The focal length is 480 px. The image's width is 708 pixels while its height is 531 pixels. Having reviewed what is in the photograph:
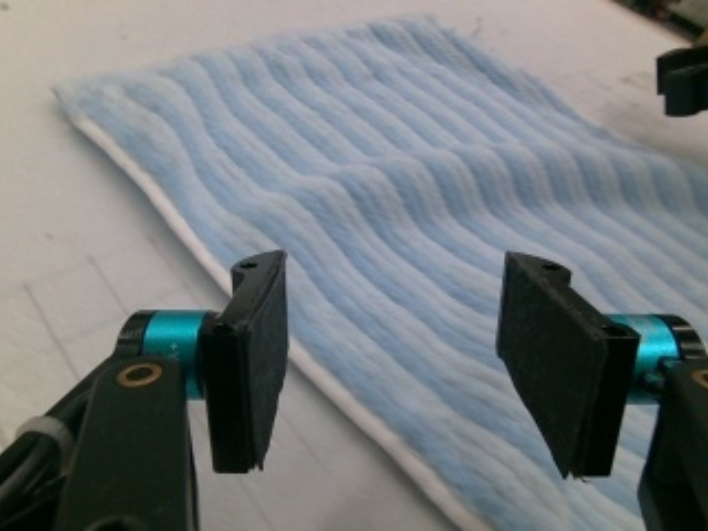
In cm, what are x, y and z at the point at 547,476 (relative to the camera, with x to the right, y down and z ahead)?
(5.9, 6.4, 14.5)

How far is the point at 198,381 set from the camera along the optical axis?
0.247ft

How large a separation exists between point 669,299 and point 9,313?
251 millimetres

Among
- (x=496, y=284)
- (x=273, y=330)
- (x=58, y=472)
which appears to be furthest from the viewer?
(x=496, y=284)

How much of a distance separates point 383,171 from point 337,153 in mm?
23

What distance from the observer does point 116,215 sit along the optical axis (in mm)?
168

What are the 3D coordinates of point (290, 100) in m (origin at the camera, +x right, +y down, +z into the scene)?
(-0.032, -0.083, 0.242)

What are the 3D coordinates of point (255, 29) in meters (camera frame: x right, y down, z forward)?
(-0.058, -0.138, 0.280)

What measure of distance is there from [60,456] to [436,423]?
4.32 inches

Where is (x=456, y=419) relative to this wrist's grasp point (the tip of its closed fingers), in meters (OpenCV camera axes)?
(0.024, 0.041, 0.037)

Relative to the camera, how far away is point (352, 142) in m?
0.232

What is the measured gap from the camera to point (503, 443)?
14.9 centimetres

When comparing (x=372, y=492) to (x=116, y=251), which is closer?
(x=372, y=492)

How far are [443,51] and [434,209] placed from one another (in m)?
0.164

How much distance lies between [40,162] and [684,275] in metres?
0.281

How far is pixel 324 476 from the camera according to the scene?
130 millimetres

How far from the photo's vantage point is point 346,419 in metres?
0.142

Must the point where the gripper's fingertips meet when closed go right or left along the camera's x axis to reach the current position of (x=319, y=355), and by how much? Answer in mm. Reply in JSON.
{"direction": "left", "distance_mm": 19}

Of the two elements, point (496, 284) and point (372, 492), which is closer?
point (372, 492)

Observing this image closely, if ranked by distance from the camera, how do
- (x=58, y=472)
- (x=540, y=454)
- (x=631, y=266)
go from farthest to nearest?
(x=631, y=266) > (x=540, y=454) > (x=58, y=472)

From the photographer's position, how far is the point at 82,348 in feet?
0.444

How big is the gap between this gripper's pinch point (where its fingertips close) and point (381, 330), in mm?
53

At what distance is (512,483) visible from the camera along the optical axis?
141 mm

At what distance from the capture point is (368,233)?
0.194m

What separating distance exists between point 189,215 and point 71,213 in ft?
0.128

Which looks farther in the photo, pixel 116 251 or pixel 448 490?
pixel 116 251

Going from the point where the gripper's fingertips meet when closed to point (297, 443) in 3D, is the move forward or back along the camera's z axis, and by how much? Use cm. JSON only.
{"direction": "forward", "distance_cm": 2.0}
